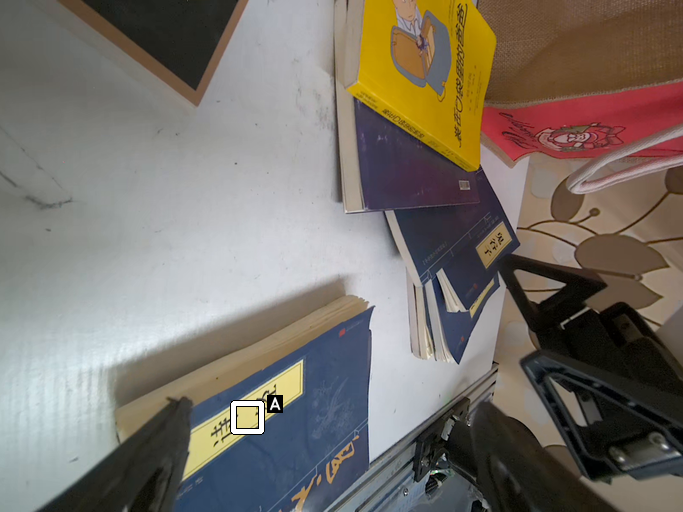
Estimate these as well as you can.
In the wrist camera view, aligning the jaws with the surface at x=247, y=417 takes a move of 5.3 centimetres left and 7.8 centimetres down.
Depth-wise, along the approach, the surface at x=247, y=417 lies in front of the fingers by 5.5 centimetres.
